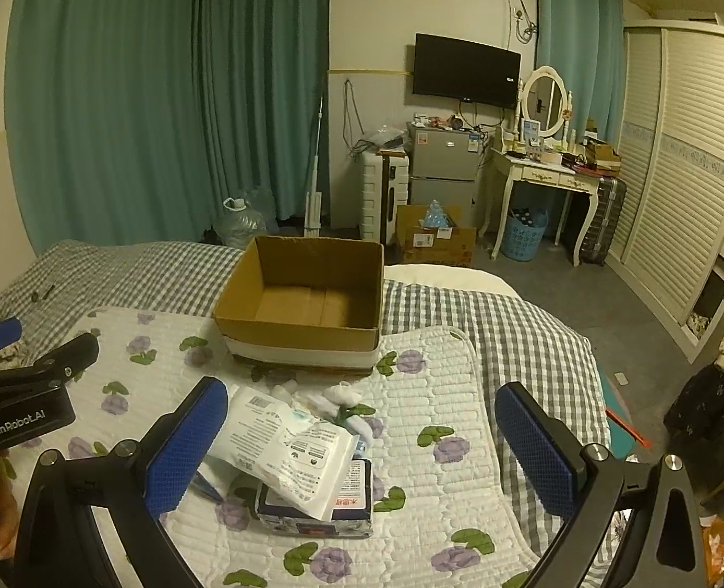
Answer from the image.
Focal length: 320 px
the empty cardboard box at 306,298 z-depth (cm): 56.1
camera range to the grey checked sheet at 494,314 (cm): 52.2
the grey checked sheet at 494,314 / the white flowered quilt at 415,486 distance (cm): 31.9
sensor-to-white flowered quilt at 415,486 distance (cm): 32.5
3D dist the empty cardboard box at 306,298 to the spot at 596,274 (cm): 225.8
farther target (the dark blue tissue pack at 354,513, the small fridge at 444,162): small fridge
the small fridge at 444,162 ↔ the dark blue tissue pack at 354,513 distance (cm): 182.5
